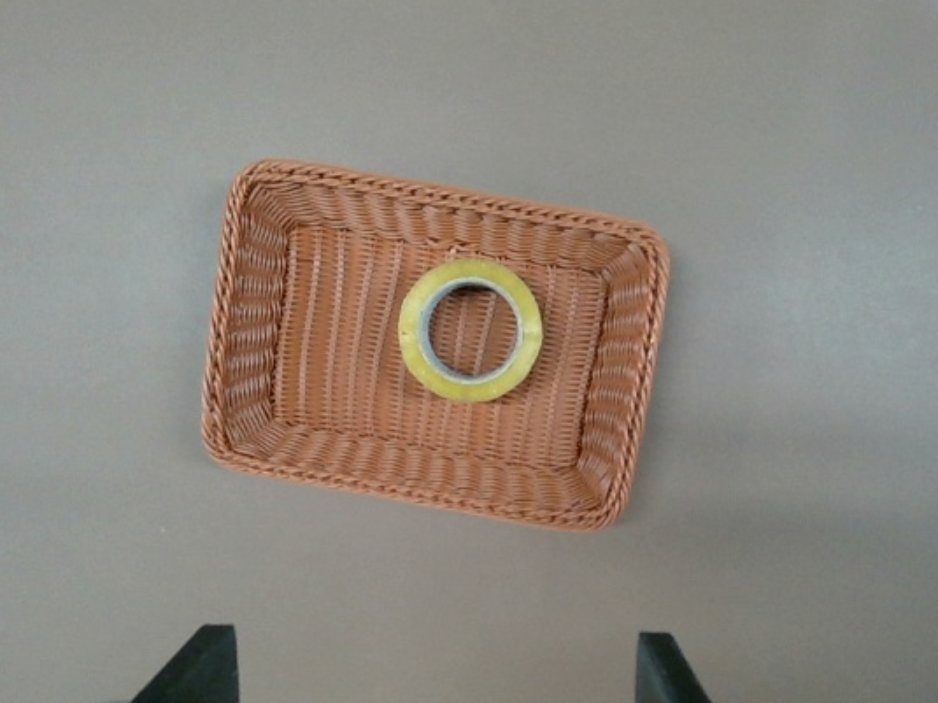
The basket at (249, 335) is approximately 242 mm in width.
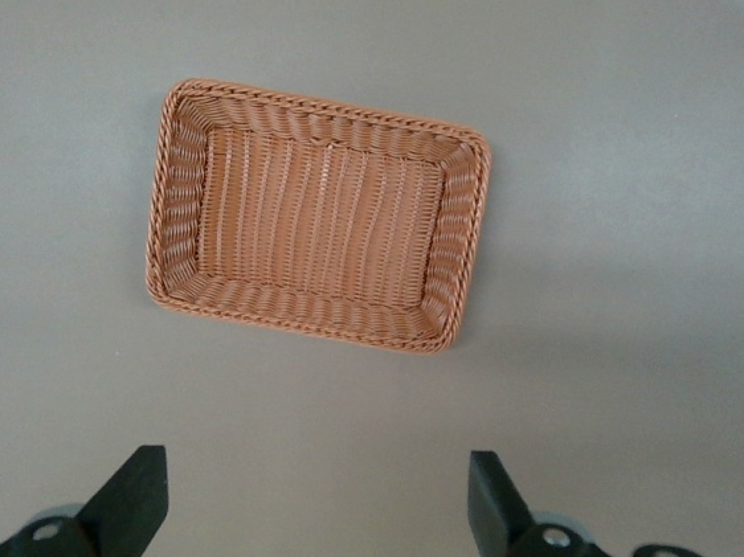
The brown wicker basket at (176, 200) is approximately 242 mm in width.
